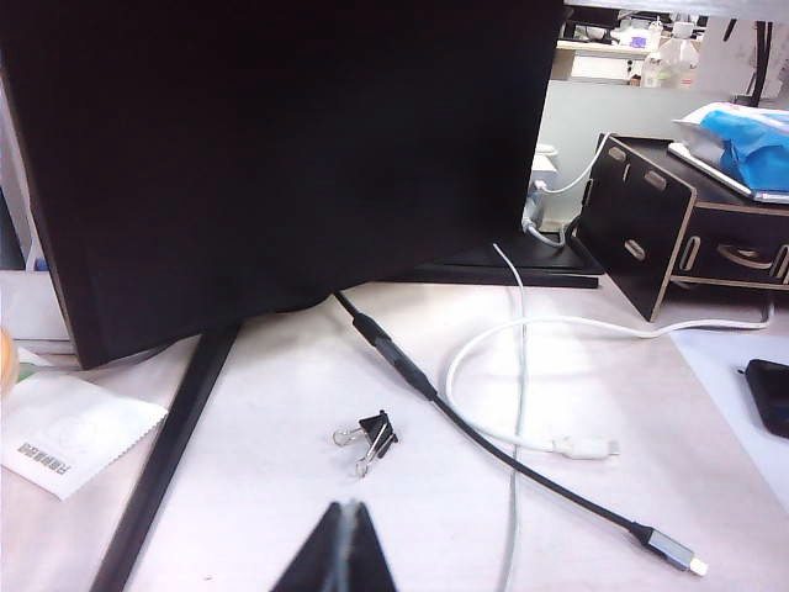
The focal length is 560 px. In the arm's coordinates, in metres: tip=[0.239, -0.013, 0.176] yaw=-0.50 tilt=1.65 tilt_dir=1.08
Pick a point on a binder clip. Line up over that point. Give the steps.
Binder clip: pixel (379, 432)
Where the gripper would land: below the image
Error right in the image ≈ 0.003 m
Error up in the image ≈ 0.188 m
Image right, in the arm's axes = (cos(yaw), sin(yaw)) = (cos(-0.50), sin(-0.50)) = (0.878, -0.479)
Image up, in the arm's axes = (-sin(yaw), cos(yaw)) = (0.479, 0.878)
Move = error right · image right + error up · image up = 0.003 · (0.878, -0.479) + 0.188 · (0.479, 0.878) = (0.093, 0.164) m
Goal = tip + move = (0.239, -0.013) + (0.093, 0.164) = (0.332, 0.151) m
Distance to move = √(0.093² + 0.164²) = 0.189 m
Lined up already (within 0.02 m)? 0.189 ≥ 0.02, so no
